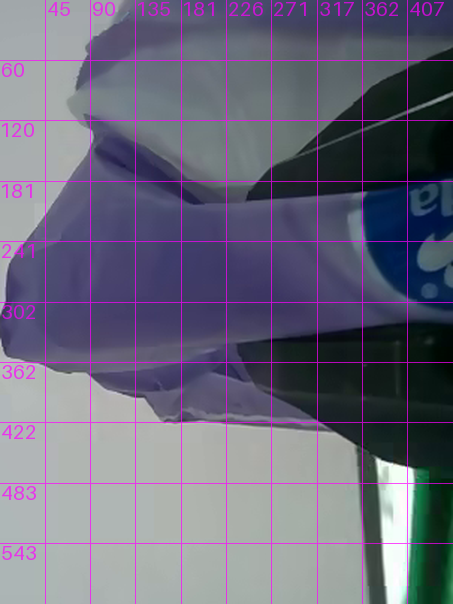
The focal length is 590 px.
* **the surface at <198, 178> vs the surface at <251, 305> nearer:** The surface at <251, 305>.
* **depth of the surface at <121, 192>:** 4 inches.
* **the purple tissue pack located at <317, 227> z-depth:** 3 inches.
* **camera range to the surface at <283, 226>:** 3 inches.
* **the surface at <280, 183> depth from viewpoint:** 3 inches.
